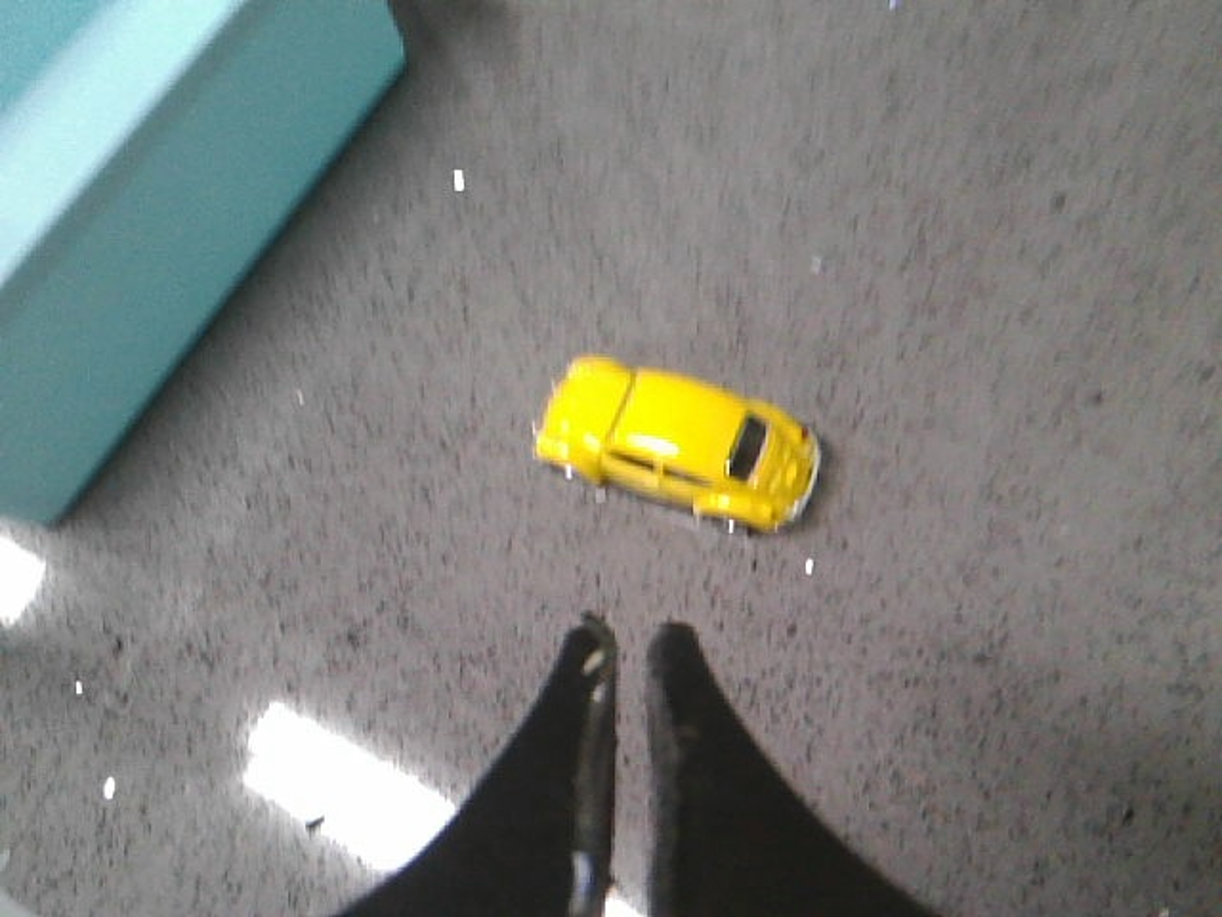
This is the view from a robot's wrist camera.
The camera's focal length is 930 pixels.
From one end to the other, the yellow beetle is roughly 105 millimetres.
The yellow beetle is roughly 46 millimetres across.
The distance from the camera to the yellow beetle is 333 millimetres.
